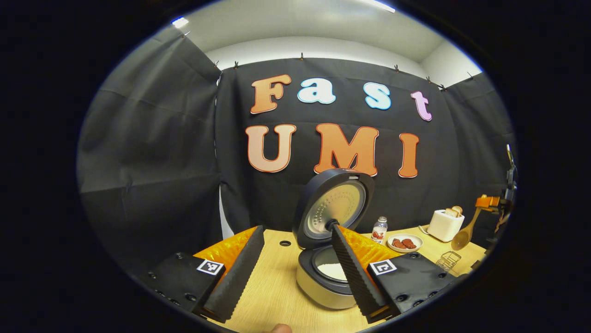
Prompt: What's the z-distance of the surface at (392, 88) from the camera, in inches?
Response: 27.9 in.

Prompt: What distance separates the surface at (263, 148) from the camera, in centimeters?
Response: 86.3 cm.

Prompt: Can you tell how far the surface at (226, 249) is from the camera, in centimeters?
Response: 9.1 cm.

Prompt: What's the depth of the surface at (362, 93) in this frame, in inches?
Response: 29.6 in.

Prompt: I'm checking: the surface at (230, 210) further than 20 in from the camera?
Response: Yes.

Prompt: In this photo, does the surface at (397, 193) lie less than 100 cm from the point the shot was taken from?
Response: Yes.

